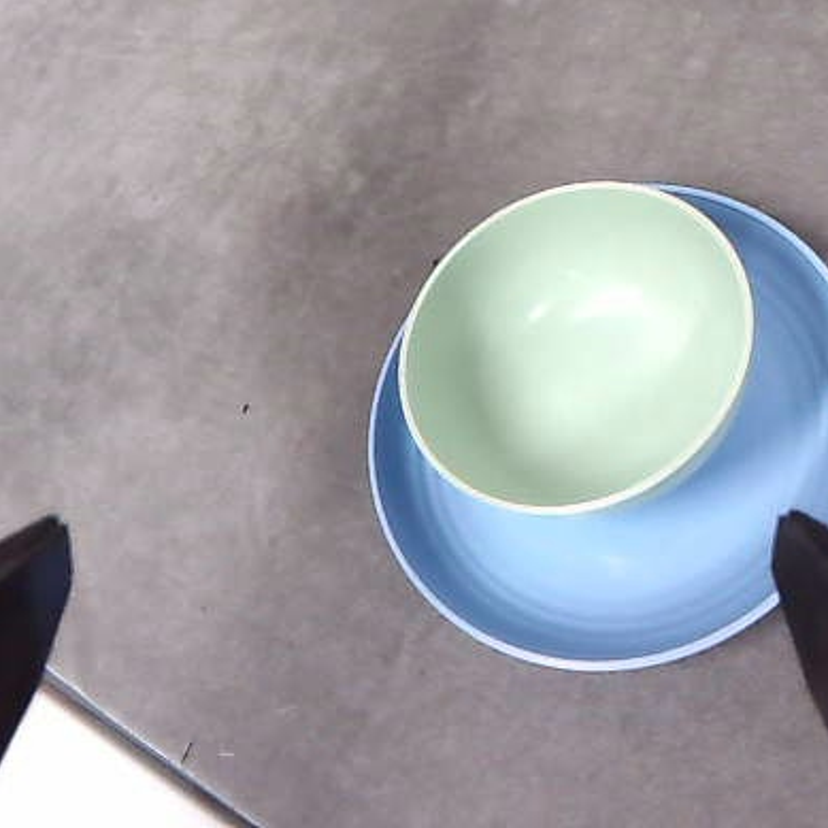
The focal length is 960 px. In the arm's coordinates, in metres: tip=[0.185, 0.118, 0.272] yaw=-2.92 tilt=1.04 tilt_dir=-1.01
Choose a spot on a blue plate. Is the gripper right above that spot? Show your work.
Blue plate: at (639, 554)
Spot straight below the gripper: (801, 792)
Gap right in the image ≈ -0.040 m
Gap up in the image ≈ 0.081 m
Image right, in the arm's axes = (cos(yaw), sin(yaw)) = (cos(-2.92), sin(-2.92)) = (-0.976, -0.220)
Image up, in the arm's axes = (-sin(yaw), cos(yaw)) = (0.220, -0.976)
Move = gap right × image right + gap up × image up = -0.040 × (-0.976, -0.220) + 0.081 × (0.220, -0.976) = (0.057, -0.070) m
Goal = tip + move = (0.185, 0.118) + (0.057, -0.070) = (0.242, 0.048) m
Distance to move = √(0.057² + (-0.070)²) = 0.090 m
Lined up (within 0.02 m)? 0.090 ≥ 0.02, so no
